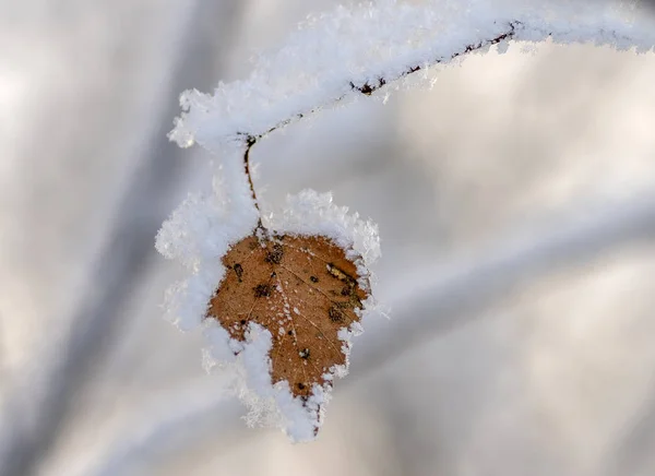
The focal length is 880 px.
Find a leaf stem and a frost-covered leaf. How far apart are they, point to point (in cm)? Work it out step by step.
Leaf stem: at (248, 174), depth: about 13.8 cm
Frost-covered leaf: at (293, 305), depth: about 15.1 cm
Offset in the image plane: about 2.2 cm
Depth offset = 15.1 - 13.8 = 1.3 cm
Straight-line distance = sqrt(offset in the image plane^2 + depth offset^2) = sqrt(2.2^2 + 1.3^2) = 2.6 cm
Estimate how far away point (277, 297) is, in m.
0.15
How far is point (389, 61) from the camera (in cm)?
12.8
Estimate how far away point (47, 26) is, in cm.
19.7
